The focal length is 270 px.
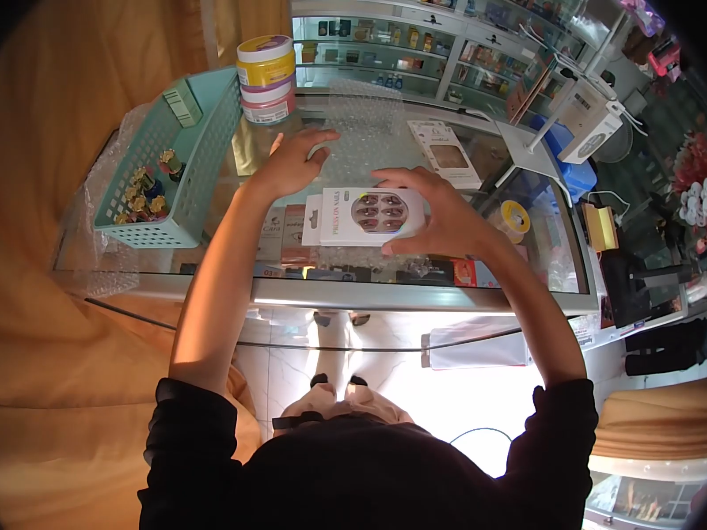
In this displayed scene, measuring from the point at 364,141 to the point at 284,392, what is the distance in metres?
1.149

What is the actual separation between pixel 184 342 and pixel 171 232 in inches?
4.67

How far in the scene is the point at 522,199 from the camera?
55.5cm

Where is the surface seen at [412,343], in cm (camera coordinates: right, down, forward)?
(29.6, 38.6, 129.4)

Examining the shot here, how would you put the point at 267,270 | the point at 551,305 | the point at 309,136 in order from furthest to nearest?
1. the point at 267,270
2. the point at 309,136
3. the point at 551,305

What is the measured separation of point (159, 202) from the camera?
0.800 feet

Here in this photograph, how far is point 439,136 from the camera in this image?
1.216 feet

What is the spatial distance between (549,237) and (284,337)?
1.149 meters

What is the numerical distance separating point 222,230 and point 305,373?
3.585 ft

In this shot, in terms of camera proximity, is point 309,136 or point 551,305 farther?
point 309,136

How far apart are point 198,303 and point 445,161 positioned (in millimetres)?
364

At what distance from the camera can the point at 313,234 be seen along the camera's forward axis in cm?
30.8

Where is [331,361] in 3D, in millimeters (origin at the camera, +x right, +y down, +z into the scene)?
(-102, 461, 1238)

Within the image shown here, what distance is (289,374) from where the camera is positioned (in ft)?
3.872

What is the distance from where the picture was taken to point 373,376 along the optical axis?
1.229 meters

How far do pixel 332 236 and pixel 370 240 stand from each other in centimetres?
4.2

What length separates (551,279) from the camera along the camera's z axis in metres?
0.455

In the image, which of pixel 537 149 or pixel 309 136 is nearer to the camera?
pixel 309 136

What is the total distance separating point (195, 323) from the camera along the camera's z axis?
0.712 ft

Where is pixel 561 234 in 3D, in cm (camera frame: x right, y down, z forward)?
(45.7, -7.8, 46.3)

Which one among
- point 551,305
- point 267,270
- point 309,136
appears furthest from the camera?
point 267,270

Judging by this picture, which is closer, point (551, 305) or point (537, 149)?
point (551, 305)

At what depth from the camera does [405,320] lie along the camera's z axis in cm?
131.4
